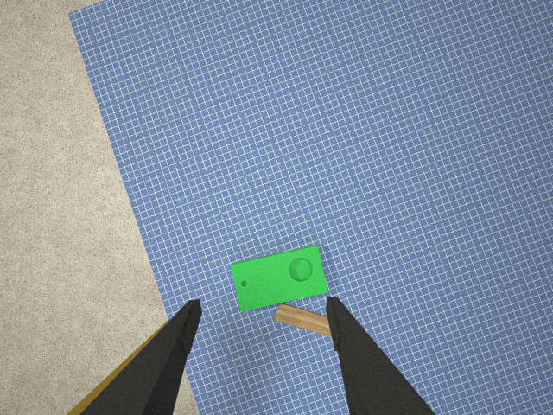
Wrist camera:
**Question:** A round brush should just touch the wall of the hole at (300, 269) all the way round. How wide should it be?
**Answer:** 4.2 centimetres.

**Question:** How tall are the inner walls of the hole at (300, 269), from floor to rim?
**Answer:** 1.1 centimetres.

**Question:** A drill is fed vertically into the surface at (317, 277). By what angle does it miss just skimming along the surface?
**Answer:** 90°.

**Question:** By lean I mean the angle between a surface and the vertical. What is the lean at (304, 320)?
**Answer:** 90°.

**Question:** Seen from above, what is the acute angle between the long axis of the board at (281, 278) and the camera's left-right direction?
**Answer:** 13°.

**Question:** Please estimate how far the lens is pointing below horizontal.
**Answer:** 88°.

